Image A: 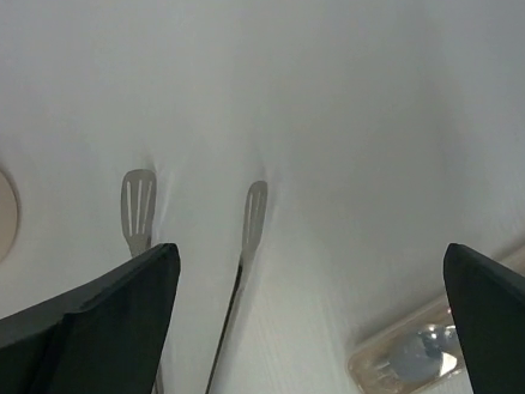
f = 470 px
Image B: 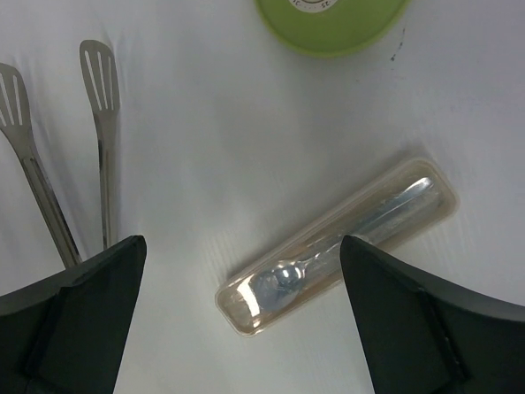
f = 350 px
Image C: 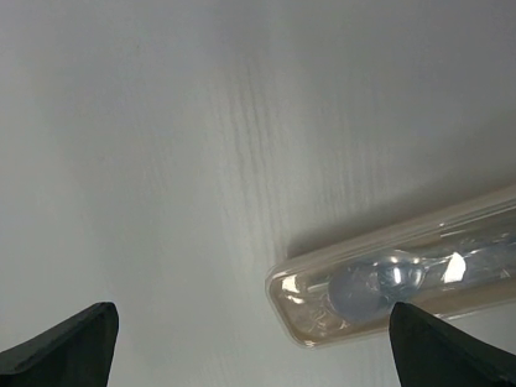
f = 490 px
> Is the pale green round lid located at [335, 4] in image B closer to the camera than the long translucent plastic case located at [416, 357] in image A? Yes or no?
Yes.
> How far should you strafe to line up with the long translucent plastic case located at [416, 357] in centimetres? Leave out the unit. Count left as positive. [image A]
-7.5
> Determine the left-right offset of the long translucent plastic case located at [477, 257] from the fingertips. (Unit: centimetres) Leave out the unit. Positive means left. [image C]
-10.4
